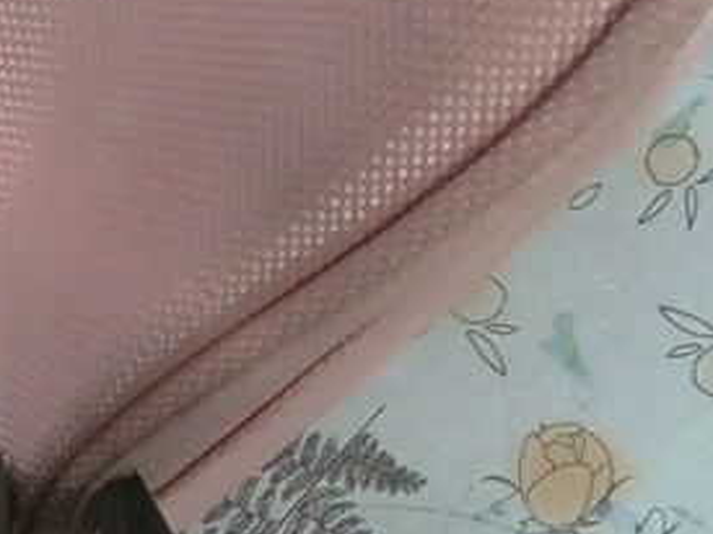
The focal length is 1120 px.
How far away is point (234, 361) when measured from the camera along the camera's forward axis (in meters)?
0.120

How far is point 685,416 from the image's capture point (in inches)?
8.18

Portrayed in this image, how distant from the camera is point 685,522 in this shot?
20.9cm

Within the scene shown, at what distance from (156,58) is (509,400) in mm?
117

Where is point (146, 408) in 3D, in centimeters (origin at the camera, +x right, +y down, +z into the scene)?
(-2.3, 1.6, 12.2)

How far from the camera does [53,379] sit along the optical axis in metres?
0.123

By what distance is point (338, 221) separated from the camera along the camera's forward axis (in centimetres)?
11.5

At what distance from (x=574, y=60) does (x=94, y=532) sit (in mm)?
74

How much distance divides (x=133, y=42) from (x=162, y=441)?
0.146ft

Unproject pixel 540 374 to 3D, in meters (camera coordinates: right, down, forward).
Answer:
(0.031, 0.020, 0.213)

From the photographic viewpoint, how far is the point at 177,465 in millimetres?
132

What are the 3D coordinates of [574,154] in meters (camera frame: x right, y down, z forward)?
(0.020, -0.011, 0.115)

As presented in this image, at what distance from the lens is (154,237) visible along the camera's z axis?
119mm

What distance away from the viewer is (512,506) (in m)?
0.215

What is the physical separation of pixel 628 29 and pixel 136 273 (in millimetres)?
53

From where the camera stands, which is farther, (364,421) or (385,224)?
(364,421)

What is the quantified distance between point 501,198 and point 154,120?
3.6cm

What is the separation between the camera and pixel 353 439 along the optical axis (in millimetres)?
221
